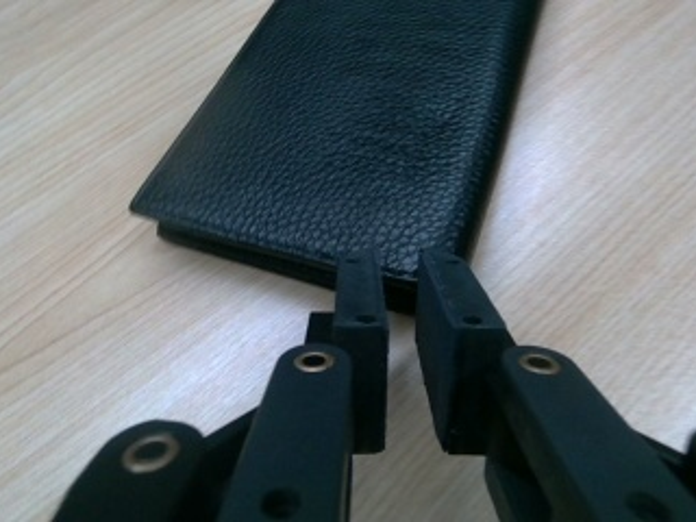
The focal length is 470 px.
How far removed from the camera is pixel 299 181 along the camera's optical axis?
128 millimetres

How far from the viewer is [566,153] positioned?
145mm

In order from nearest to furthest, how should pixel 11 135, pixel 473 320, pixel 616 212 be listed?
pixel 473 320 → pixel 616 212 → pixel 11 135

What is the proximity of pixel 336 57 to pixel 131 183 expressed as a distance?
83mm

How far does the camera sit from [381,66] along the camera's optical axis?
0.499 ft

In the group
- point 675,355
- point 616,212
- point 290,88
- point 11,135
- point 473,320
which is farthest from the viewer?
point 11,135

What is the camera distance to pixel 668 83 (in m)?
0.153

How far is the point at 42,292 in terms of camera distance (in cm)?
14.6

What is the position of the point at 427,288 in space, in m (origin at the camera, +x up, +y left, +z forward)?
(-0.005, -0.015, 0.090)

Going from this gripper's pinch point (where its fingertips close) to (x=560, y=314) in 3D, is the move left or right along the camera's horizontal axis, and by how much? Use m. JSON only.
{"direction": "right", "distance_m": 0.043}

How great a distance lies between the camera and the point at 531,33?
0.538 ft

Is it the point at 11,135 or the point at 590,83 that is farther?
the point at 11,135

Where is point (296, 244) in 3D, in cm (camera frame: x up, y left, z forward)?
(0.4, 1.2, 11.5)

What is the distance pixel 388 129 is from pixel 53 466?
124 mm

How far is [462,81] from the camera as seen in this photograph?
0.463 ft

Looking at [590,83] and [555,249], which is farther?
[590,83]

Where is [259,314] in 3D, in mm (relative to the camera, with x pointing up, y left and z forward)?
(-15, 24, 132)

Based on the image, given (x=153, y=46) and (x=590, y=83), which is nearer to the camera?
(x=590, y=83)

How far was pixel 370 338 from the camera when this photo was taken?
0.075 meters

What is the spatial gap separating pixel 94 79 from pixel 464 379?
0.657 ft

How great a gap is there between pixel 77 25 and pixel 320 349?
0.756 feet

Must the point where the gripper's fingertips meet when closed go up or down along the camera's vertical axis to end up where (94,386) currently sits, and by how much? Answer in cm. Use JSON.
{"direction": "down", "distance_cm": 2.6}

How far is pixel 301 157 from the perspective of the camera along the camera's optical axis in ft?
0.438

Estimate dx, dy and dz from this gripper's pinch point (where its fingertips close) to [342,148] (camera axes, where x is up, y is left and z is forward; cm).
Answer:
(3.9, 1.2, 1.9)

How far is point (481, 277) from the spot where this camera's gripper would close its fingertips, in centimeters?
2.9

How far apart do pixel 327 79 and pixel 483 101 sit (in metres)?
0.051

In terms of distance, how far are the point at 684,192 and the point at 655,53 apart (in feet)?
0.200
